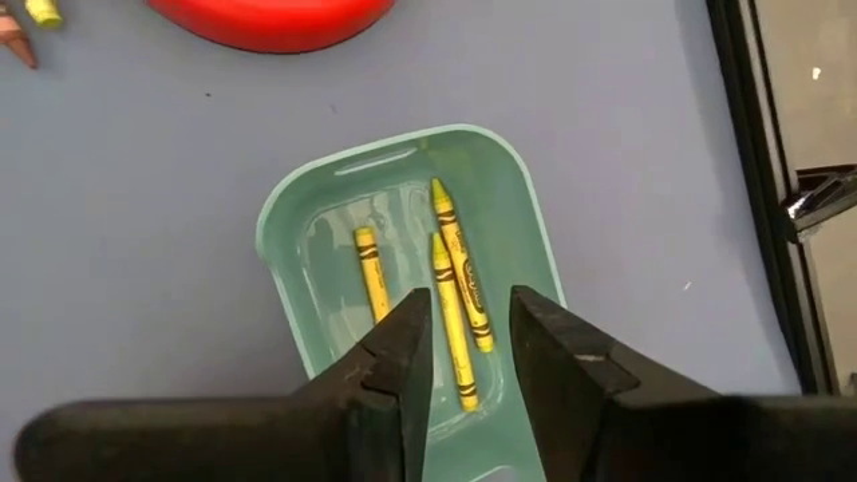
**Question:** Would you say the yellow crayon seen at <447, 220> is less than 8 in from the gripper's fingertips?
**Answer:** Yes

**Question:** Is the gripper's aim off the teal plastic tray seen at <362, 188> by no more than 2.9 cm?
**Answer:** No

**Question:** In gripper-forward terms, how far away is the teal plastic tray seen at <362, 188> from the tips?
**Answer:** About 103 mm, forward only.

